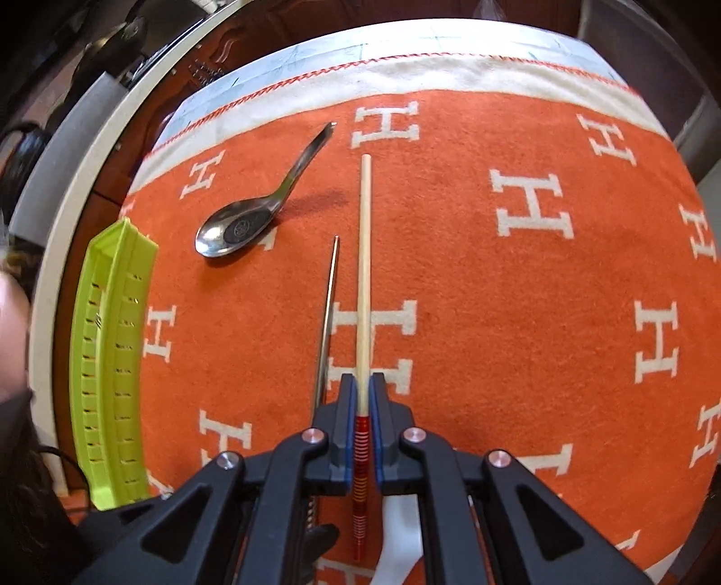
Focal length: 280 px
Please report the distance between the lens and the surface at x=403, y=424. around 8.7 centimetres
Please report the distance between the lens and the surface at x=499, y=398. around 11.1 centimetres
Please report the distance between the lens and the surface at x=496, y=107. around 13.9 centimetres
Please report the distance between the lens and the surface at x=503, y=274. around 12.1 centimetres
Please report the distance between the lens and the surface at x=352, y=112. around 16.8 centimetres
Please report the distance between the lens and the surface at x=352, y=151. around 16.0 centimetres
